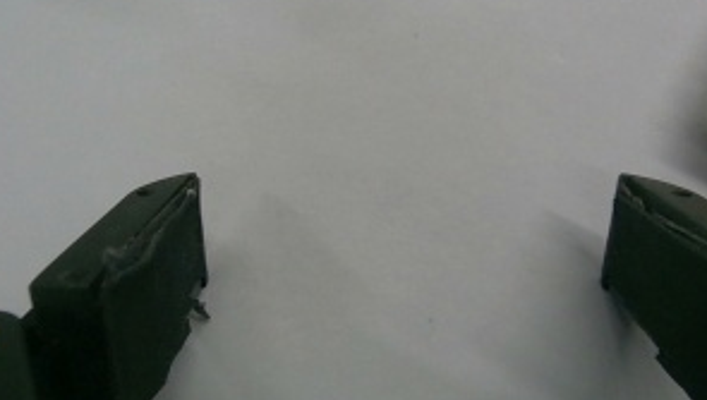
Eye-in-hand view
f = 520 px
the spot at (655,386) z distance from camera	0.09m
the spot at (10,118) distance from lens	0.12m
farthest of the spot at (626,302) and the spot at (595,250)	The spot at (595,250)
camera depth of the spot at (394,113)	0.12m
